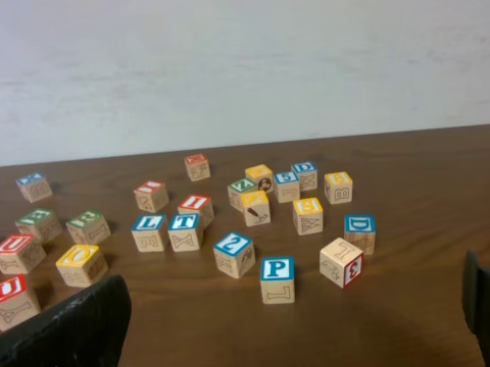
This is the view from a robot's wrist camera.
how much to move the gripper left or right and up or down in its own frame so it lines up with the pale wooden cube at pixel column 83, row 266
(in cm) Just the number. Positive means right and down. -20.2, 13.4
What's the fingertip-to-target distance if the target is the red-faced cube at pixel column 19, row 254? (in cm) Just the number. 37.7
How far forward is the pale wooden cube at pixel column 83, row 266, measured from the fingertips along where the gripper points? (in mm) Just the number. 180
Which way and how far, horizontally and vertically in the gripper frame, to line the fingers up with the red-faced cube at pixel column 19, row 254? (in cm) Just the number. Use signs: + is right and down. -28.4, 13.9
